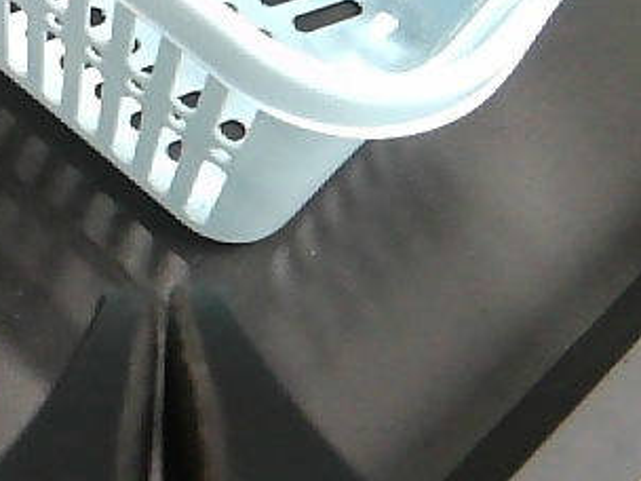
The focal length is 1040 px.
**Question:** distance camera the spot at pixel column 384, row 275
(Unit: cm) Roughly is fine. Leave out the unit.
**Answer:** 39

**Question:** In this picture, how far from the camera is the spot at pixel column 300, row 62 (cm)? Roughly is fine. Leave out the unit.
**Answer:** 23

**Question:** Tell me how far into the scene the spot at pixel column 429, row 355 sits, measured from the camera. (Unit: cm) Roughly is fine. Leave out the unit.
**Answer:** 38

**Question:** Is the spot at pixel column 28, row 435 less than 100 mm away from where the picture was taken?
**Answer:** yep

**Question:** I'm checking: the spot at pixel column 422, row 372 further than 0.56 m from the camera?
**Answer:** nope

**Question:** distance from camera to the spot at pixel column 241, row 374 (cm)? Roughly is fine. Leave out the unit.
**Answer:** 10

